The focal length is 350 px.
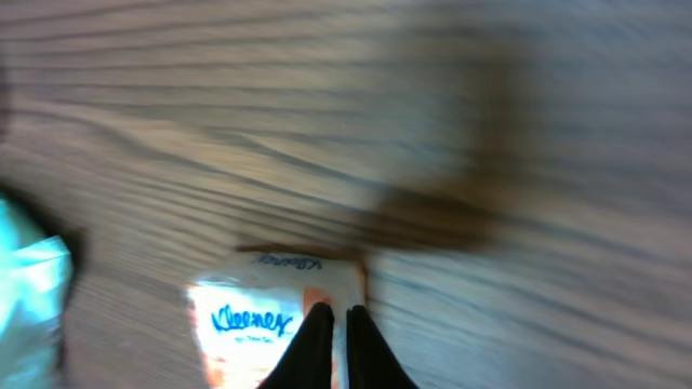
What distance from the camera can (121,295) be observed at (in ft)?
0.55

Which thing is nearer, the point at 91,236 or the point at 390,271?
the point at 390,271

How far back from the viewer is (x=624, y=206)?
88mm

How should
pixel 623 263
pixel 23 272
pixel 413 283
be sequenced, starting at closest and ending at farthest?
1. pixel 623 263
2. pixel 413 283
3. pixel 23 272

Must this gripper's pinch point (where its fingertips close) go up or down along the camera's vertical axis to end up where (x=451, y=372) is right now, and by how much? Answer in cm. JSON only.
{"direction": "down", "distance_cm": 2.6}

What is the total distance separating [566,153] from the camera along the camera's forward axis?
0.291 feet

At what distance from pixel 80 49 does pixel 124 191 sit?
57mm

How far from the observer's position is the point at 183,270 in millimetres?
148

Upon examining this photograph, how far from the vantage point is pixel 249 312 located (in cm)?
10.3

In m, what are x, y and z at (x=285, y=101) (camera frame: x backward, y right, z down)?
(-0.110, -0.018, -0.029)

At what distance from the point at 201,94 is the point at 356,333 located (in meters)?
0.09

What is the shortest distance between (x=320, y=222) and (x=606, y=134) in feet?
0.27

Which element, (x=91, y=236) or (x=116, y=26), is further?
(x=91, y=236)

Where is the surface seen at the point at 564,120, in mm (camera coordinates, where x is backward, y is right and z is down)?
(-87, 55, -18)

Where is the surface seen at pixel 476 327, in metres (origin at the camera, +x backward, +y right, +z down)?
(-0.111, 0.042, 0.043)

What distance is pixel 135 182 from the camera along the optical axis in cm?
14.2

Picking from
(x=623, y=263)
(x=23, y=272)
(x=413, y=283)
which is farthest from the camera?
(x=23, y=272)

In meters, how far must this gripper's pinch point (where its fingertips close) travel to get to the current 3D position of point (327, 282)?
0.01

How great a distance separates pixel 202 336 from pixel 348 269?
5.2 centimetres

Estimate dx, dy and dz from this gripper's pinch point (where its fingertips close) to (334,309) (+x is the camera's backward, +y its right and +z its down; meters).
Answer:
(-0.007, -0.002, -0.001)

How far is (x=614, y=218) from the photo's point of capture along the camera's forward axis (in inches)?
3.51

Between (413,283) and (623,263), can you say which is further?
(413,283)

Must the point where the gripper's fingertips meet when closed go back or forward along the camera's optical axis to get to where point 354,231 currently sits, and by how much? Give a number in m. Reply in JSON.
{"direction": "forward", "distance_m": 0.021}

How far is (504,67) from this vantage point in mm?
88

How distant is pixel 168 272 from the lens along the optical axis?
15.1 centimetres

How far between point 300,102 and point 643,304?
0.365 feet

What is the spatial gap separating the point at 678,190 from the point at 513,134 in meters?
0.04
